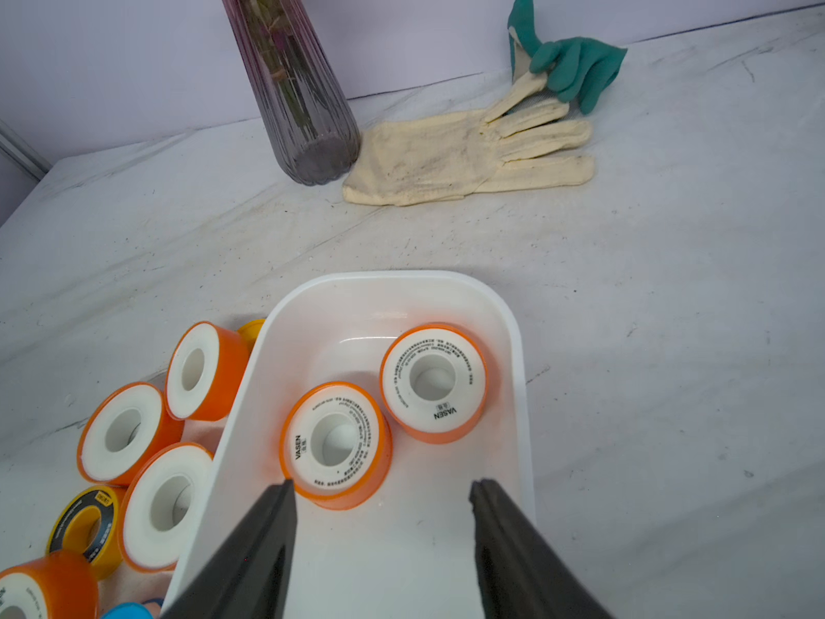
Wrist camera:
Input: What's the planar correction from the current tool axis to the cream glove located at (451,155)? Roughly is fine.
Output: right: 7cm, up: 5cm
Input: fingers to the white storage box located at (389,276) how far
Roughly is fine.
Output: approximately 15cm
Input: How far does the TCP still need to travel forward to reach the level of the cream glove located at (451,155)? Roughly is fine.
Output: approximately 33cm
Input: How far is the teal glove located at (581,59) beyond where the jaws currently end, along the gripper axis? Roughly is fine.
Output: approximately 34cm
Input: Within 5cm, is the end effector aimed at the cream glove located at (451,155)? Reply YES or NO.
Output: NO
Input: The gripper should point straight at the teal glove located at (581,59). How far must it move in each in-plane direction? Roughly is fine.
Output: right: 19cm, up: 13cm
